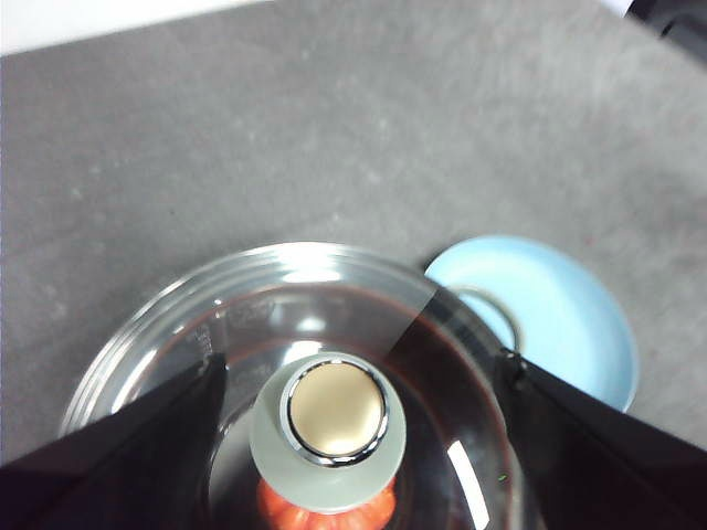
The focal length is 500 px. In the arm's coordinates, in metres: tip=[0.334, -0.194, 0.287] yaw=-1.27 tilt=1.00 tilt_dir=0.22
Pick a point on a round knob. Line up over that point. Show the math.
Round knob: pixel (334, 412)
Spot straight below the gripper: (334, 455)
Gap right in the image: about -0.001 m
Gap up in the image: about 0.016 m
Image right, in the arm's axes = (cos(yaw), sin(yaw)) = (cos(-1.27), sin(-1.27)) = (0.296, -0.955)
Image up, in the arm's axes = (-sin(yaw), cos(yaw)) = (0.955, 0.296)
Move = gap right * image right + gap up * image up = -0.001 * (0.296, -0.955) + 0.016 * (0.955, 0.296) = (0.015, 0.006) m
New position = tip + move = (0.334, -0.194) + (0.015, 0.006) = (0.349, -0.188) m
Length of the move = sqrt(0.015^2 + 0.006^2) = 0.016 m
Lined up already (within 0.02 m)? 0.016 < 0.02, so yes
